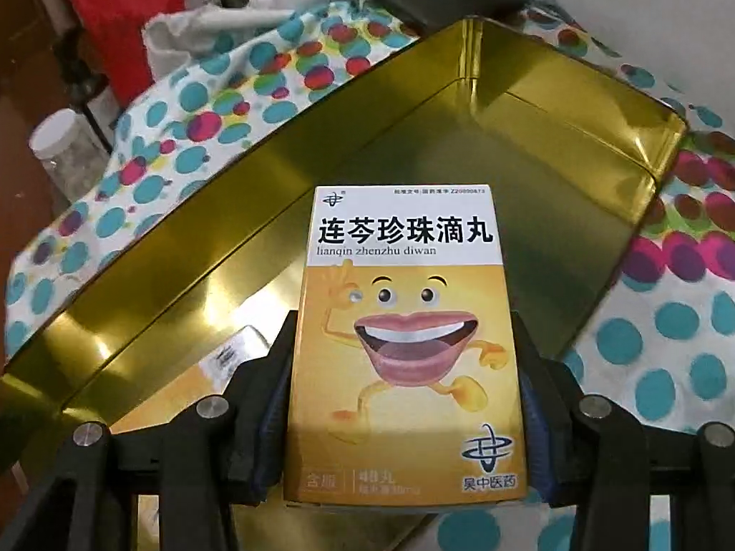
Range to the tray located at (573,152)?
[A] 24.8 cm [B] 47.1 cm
A
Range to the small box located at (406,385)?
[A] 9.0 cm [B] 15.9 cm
A
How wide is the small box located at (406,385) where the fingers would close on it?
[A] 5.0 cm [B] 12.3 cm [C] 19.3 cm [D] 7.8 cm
A
